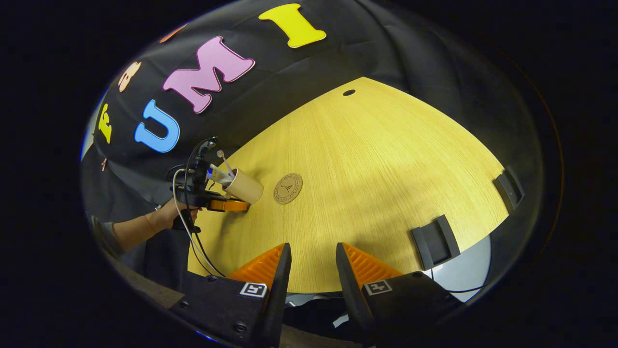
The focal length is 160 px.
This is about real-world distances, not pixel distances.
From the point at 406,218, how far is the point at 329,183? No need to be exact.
7 inches
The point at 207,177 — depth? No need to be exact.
12 inches
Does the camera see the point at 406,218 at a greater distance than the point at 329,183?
nope
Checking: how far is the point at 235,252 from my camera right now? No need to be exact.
14 inches
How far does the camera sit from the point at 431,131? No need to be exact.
9 inches
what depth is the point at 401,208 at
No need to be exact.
8 inches
